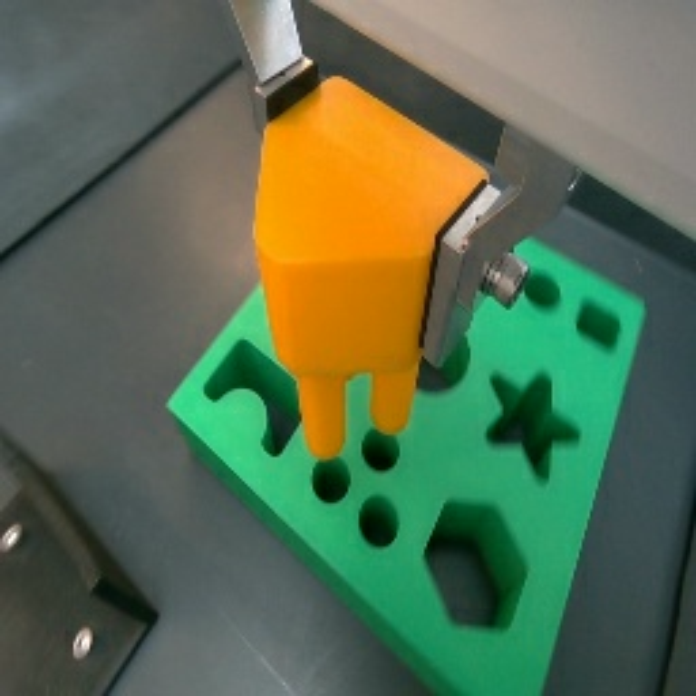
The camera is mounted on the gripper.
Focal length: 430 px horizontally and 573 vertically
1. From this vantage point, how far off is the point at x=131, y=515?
27.9 centimeters
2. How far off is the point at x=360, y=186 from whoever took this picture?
11.6 centimeters
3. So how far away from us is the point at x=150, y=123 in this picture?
45.2 centimeters
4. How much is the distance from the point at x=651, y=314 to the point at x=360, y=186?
34.3 centimeters
